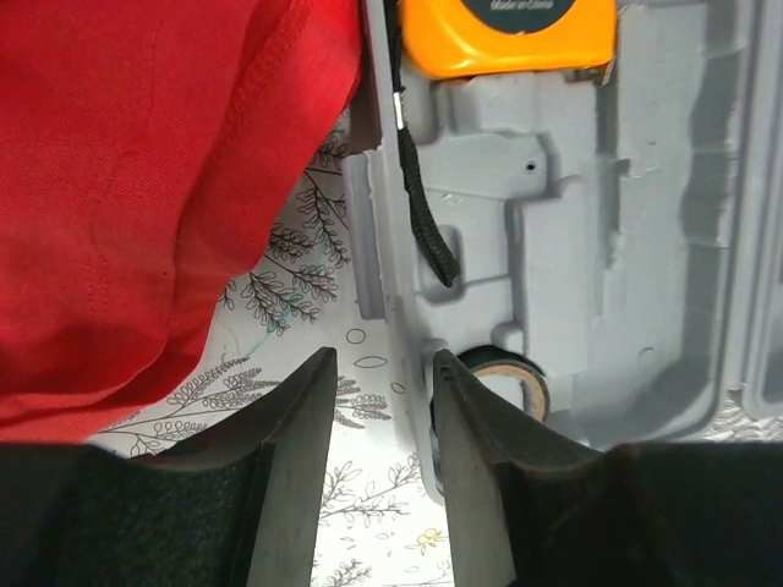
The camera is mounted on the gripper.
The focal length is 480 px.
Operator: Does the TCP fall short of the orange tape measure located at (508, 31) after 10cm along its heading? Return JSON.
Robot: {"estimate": false}
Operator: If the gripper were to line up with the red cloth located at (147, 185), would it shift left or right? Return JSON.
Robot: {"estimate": "left"}
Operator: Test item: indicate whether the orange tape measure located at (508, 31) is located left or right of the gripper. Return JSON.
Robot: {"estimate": "right"}
